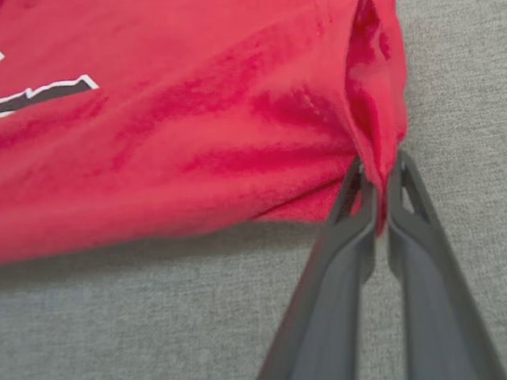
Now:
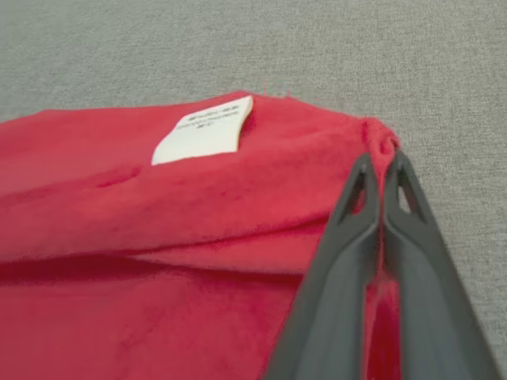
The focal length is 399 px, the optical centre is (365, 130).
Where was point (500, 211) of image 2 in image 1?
[492, 4]
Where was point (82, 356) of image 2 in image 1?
[143, 148]
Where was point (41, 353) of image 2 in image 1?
[107, 153]
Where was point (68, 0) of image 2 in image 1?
out of view
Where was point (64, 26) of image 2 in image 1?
out of view
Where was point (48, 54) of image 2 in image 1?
out of view
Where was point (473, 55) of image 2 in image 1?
out of view
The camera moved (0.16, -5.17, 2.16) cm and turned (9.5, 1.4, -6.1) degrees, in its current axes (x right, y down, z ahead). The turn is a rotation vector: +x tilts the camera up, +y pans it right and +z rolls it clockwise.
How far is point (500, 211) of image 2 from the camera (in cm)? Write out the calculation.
In image 1: (492, 4)
Lens distortion: small
With the camera's turn undone = (492, 4) rotated by (-9.5, -1.4, 6.1) degrees = (486, 87)
Parallax in y = 87 − 211 = -124 px
Pixels from centre = 87 − 130 = -43 px
Depth = (focal length × move down − pixels from centre × move ahead) ÷ parallax = (399 × (-5.17) − (-43) × 2.16) ÷ (-124) = (-2062.83 − (-92.88)) ÷ (-124) = -1969.95 ÷ (-124) = 15.9 cm
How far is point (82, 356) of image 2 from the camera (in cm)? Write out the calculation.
In image 1: (143, 148)
Lens distortion: too large to triangulate
Estimated depth ≈ 12.7 cm
